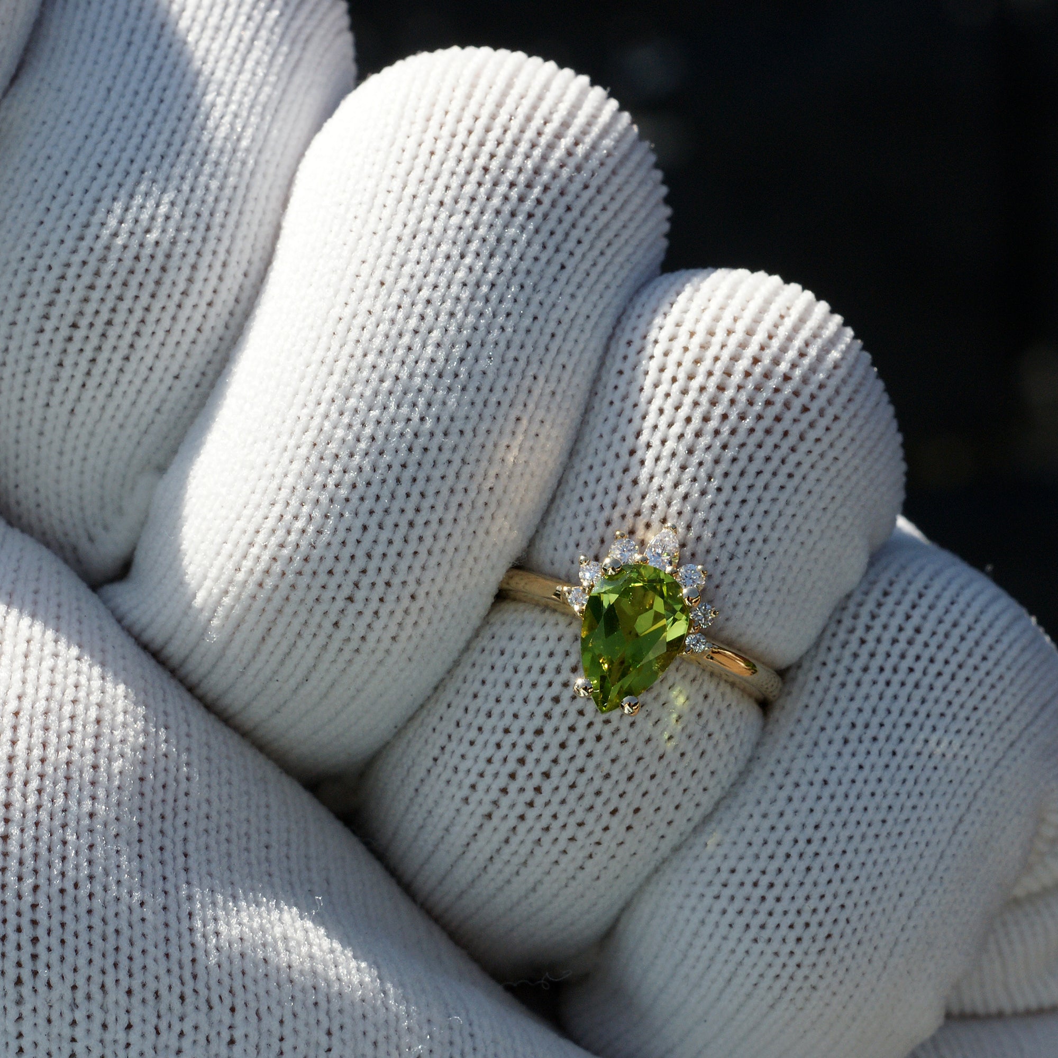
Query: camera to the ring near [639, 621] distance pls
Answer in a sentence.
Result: It's about 10.2 cm away.
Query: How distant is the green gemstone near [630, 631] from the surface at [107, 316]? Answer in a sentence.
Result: I get 3.8 cm.
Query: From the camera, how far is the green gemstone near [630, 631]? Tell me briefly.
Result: 10.2 cm from the camera.
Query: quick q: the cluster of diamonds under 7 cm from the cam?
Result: no
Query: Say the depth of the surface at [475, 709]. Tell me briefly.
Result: About 10.7 cm from the camera.
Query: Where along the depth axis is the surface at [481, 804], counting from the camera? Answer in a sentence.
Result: The camera is 10.7 cm from the surface at [481, 804].
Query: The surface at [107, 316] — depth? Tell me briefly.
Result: Roughly 10.7 cm from the viewpoint.
